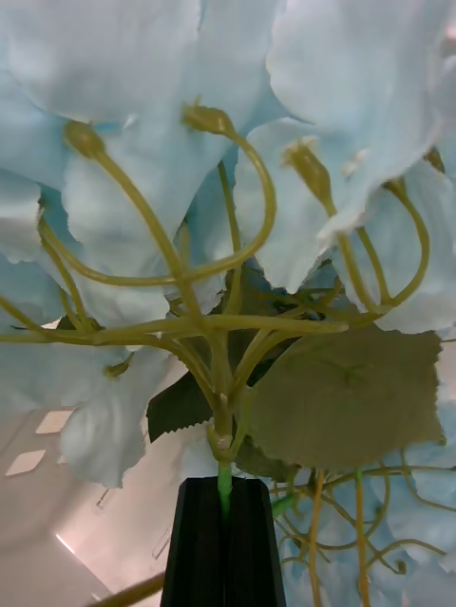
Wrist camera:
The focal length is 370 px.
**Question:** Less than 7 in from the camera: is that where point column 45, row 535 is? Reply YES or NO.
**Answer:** NO

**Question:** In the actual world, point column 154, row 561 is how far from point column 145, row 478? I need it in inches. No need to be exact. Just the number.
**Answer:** 2

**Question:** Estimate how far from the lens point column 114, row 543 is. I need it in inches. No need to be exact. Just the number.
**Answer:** 9

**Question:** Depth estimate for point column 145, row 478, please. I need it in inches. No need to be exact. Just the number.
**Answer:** 10

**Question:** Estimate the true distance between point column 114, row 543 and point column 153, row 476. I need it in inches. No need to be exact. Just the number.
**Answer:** 2

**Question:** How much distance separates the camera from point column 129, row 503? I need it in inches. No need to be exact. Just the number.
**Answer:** 10

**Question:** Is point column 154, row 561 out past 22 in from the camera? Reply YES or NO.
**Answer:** NO

